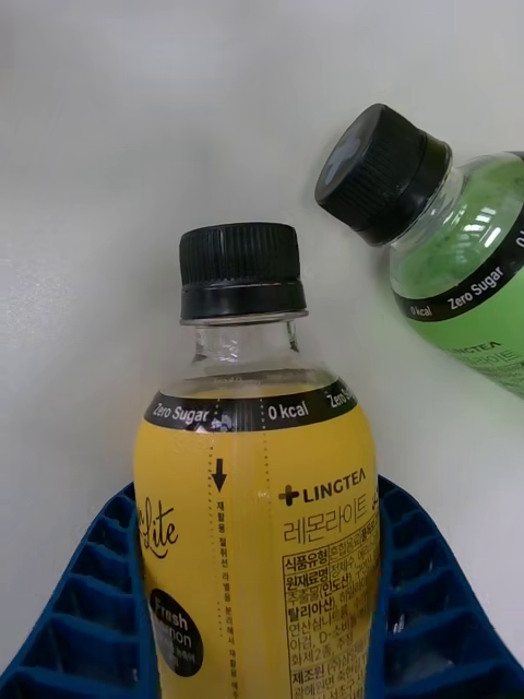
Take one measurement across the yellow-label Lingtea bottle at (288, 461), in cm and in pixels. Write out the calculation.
Real size ≈ 6.3 cm
Edges: (135, 461), (373, 461)
Apparent size = 373 - 135 = 238 px
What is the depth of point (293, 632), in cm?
9.9
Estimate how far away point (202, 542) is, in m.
0.099
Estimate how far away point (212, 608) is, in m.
0.100
